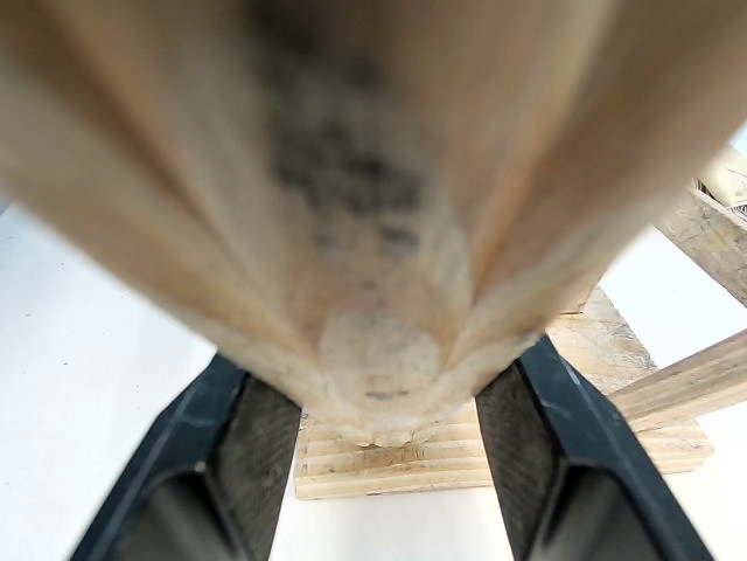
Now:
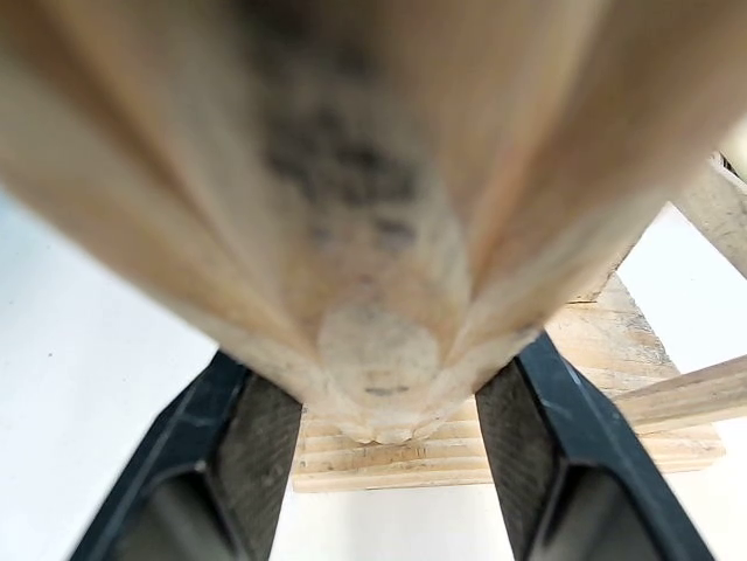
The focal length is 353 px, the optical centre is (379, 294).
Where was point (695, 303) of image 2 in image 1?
[672, 308]
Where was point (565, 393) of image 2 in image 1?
on the gripper
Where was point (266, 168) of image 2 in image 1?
moved
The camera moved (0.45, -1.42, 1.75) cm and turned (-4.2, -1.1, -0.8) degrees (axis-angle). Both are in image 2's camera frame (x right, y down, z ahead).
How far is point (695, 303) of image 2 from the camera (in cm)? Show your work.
Match in image 1: (672, 308)
Lens distortion: small
With the camera's turn undone = (672, 308) rotated by (4.2, 1.1, 0.8) degrees = (683, 286)
Parallax in y = 286 − 303 = -17 px
Pixels from centre = 286 − 294 = -8 px
Depth = (focal length × move down − pixels from centre × move ahead) ÷ parallax = (353 × (-1.42) − (-8) × 1.75) ÷ (-17) = (-501.26 − (-14)) ÷ (-17) = -487.26 ÷ (-17) = 28.7 cm
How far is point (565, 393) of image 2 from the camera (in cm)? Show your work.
Match in image 1: it moves with the camera, so can't triangulate
Depth by eye ≈ 6.0 cm
